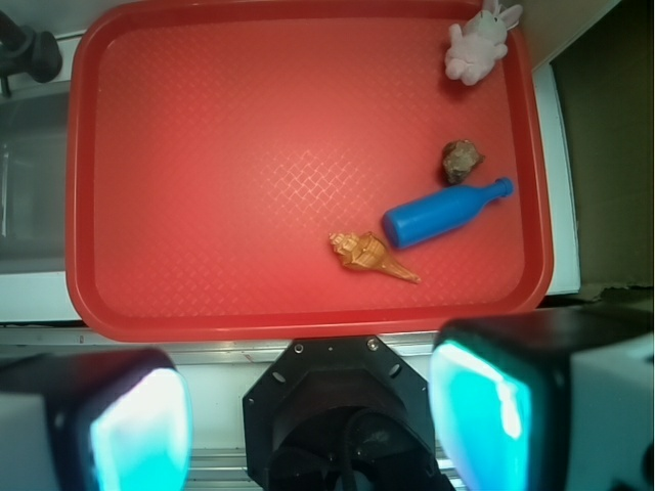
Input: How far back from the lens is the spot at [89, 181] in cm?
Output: 29.0 centimetres.
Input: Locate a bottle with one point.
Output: [445, 214]
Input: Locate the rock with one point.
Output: [463, 160]
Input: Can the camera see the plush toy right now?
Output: Yes.
